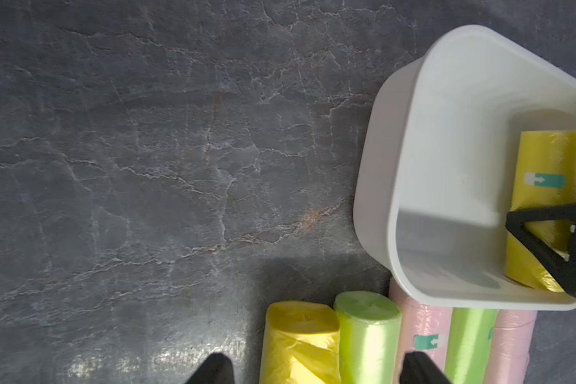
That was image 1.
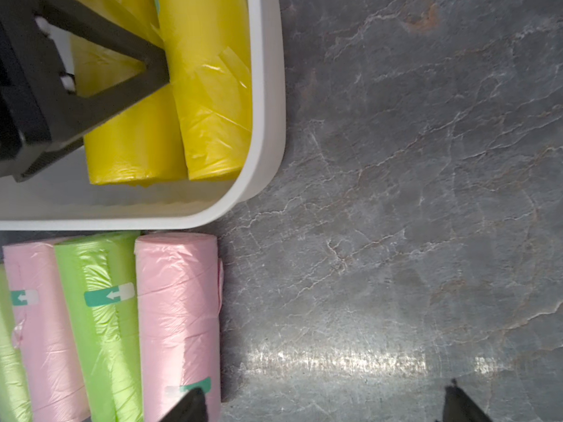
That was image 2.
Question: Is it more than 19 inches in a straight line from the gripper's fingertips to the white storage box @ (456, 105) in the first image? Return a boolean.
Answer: false

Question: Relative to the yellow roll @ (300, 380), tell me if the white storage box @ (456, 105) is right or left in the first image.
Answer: right

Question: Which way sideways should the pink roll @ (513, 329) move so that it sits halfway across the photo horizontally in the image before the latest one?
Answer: left

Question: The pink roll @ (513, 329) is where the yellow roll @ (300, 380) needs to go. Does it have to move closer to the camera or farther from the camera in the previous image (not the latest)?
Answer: farther

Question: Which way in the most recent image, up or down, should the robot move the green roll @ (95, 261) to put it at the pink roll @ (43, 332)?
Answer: down

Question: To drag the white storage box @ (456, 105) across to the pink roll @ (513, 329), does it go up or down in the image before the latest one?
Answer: down

